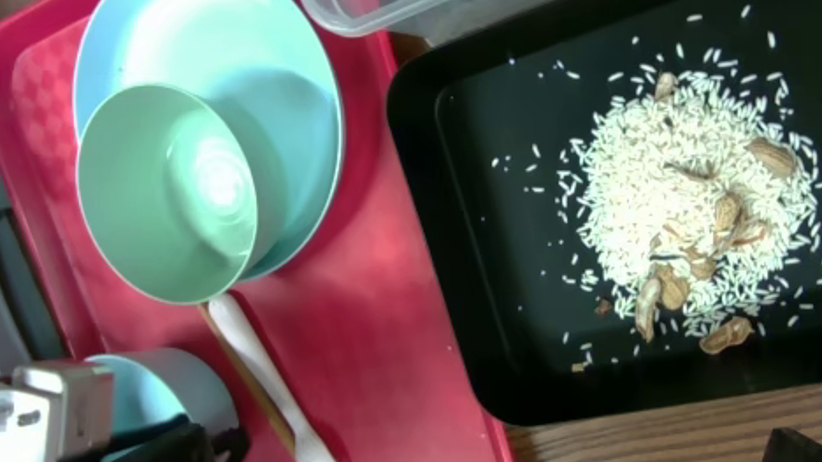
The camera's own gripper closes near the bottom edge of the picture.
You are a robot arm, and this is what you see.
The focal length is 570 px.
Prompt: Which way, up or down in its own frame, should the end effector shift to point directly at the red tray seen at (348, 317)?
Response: Move down.

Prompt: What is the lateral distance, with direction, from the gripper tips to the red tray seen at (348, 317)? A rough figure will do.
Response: Roughly 8 centimeters left.

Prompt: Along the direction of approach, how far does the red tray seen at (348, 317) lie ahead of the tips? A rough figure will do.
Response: 22 centimeters along the approach axis.

